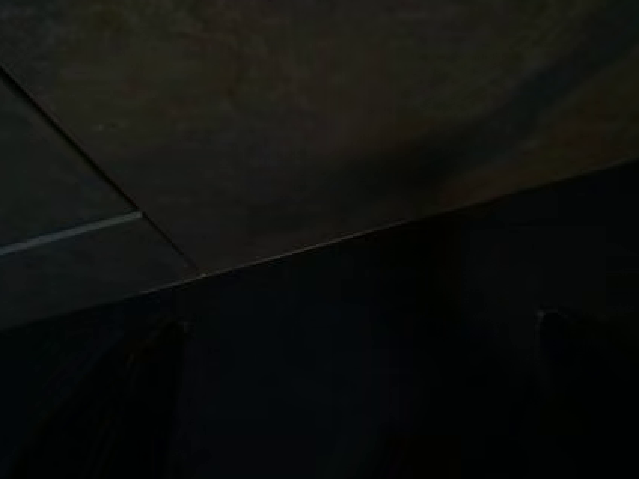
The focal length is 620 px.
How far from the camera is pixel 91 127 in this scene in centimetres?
27.2

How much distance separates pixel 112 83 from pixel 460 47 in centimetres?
16.7

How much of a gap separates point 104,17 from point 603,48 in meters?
0.283

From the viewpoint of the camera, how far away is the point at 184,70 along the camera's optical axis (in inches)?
9.76

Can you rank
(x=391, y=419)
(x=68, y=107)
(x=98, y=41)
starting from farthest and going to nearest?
(x=391, y=419) > (x=68, y=107) > (x=98, y=41)

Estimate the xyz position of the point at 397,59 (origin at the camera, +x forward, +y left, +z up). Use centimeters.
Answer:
(29.3, -3.8, 8.8)

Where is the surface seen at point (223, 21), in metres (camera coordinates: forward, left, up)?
(0.224, 0.036, 0.082)

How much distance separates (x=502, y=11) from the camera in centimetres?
27.2

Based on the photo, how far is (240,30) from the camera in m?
0.232

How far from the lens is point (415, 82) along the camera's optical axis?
1.063 feet

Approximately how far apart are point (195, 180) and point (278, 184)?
7.3 cm

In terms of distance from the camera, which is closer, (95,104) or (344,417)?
(95,104)

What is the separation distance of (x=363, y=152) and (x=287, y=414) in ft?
1.379

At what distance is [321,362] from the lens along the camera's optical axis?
2.423ft

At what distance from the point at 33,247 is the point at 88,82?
214mm

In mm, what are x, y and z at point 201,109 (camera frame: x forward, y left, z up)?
(286, 56, 62)

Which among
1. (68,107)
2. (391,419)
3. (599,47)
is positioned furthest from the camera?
(391,419)

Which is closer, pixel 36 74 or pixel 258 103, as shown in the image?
pixel 36 74

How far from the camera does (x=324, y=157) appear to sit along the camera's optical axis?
40.0cm

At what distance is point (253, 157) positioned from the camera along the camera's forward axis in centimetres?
36.5

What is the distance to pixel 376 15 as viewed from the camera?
250 millimetres

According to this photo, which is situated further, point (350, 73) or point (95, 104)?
point (350, 73)

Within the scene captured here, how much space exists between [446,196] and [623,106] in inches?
7.83
